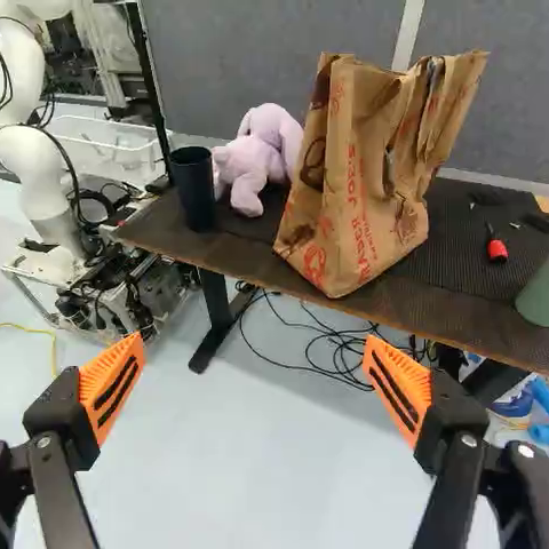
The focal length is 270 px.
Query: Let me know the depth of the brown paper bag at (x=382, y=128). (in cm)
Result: roughly 36.4cm
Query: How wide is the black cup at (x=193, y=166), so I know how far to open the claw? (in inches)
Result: roughly 2.9in
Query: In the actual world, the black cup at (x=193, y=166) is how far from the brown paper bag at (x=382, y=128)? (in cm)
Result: roughly 33.5cm
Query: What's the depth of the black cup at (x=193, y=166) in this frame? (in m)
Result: roughly 0.529m
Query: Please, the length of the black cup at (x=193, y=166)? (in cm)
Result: roughly 18.2cm
